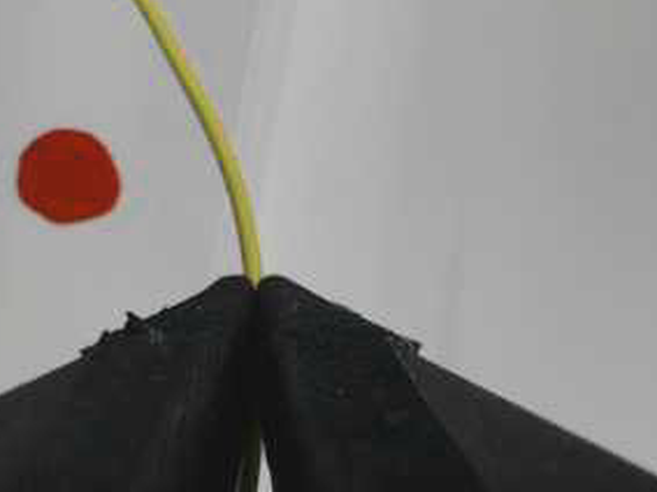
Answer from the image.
* **point (574, 156) distance from viewpoint (metres):** 0.268
* **point (488, 312) distance from viewpoint (metres):** 0.266
* **camera depth of point (10, 154) (metres):** 0.241
* **Euclidean point (574, 156)–point (488, 312) (metres):** 0.032
* **point (491, 170) → point (528, 319) length (metres):** 0.027
* **distance between point (152, 251) and point (435, 105) (metres):** 0.059
* **point (491, 170) camera distance (metres):** 0.266
